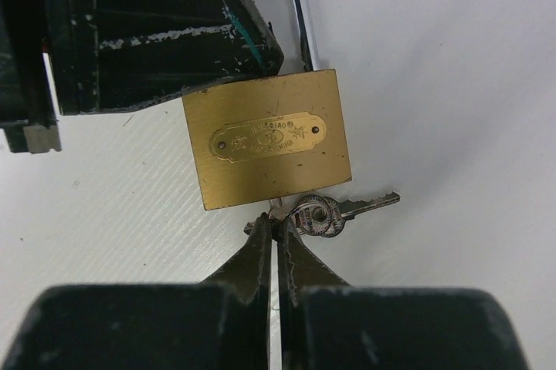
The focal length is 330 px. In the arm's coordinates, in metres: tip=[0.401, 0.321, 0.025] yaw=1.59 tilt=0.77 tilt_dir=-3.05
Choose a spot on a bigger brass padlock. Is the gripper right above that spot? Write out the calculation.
Bigger brass padlock: pixel (266, 127)
Where the gripper would land: (278, 216)
Error right in the picture ≈ -0.003 m
Error up in the picture ≈ 0.042 m
Picture right, in the arm's axes = (cos(yaw), sin(yaw)) = (cos(1.59), sin(1.59)) = (-0.019, 1.000)
Picture up, in the arm's axes = (-sin(yaw), cos(yaw)) = (-1.000, -0.019)
Move = error right × picture right + error up × picture up = -0.003 × (-0.019, 1.000) + 0.042 × (-1.000, -0.019) = (-0.042, -0.004) m
Goal = tip + move = (0.401, 0.321) + (-0.042, -0.004) = (0.359, 0.317) m
Length of the move = √((-0.042)² + (-0.004)²) = 0.042 m
Lined up (within 0.02 m)? 0.042 ≥ 0.02, so no
